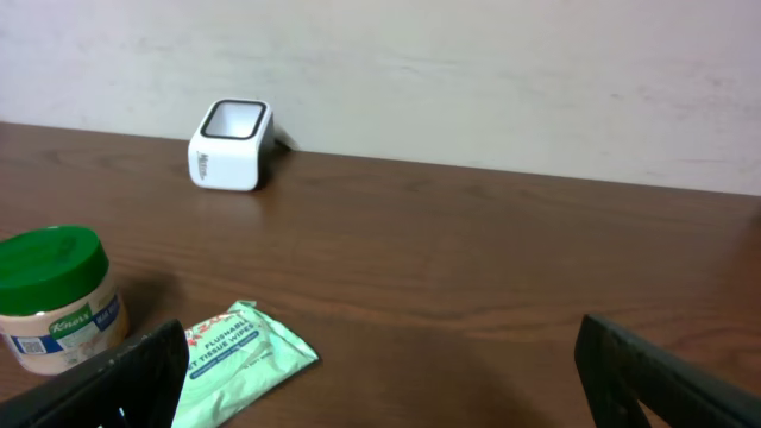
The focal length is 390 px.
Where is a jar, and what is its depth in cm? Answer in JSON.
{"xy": [54, 297], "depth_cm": 22.6}
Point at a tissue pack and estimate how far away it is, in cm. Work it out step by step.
Pixel: (238, 357)
Edge pixels: (200, 323), (252, 402)
Span in pixels = sqrt((252 - 200)^2 + (402 - 323)^2) = 95 px
Physical span ≈ 6.3 cm
Depth = focal length * physical span / span in pixels = 390 * 6.3 / 95 = 25.9 cm
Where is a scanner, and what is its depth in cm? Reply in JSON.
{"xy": [230, 145], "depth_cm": 46.2}
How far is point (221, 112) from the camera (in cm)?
50.3
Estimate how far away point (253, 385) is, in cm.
24.6
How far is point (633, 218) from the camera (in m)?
0.50
